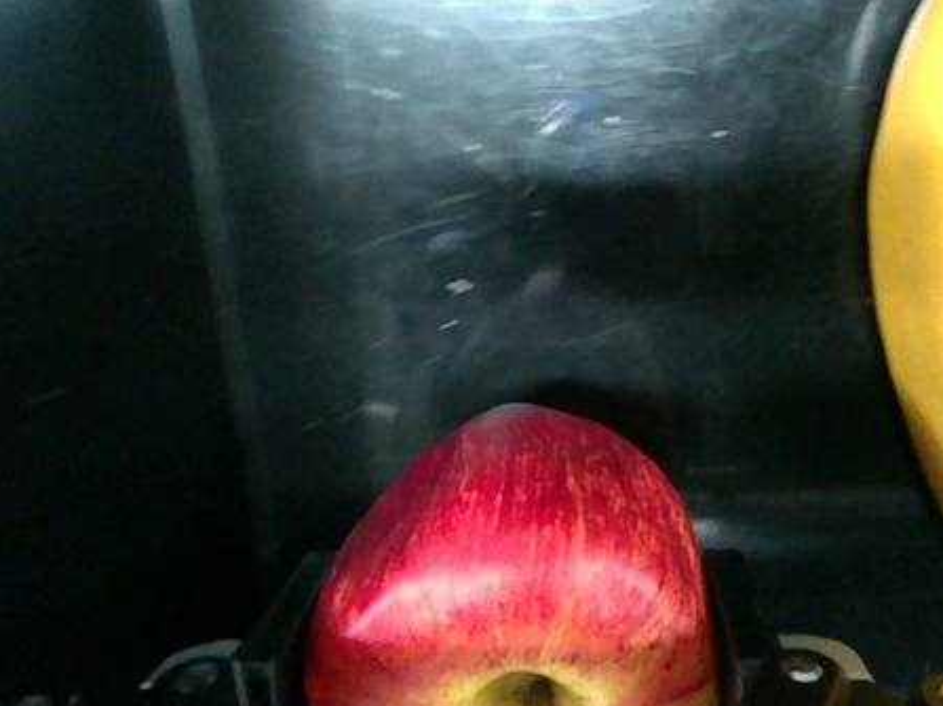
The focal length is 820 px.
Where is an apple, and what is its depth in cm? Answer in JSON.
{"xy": [509, 624], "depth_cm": 12.1}
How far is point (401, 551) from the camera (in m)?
0.126
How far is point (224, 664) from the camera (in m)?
0.114
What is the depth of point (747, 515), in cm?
19.5
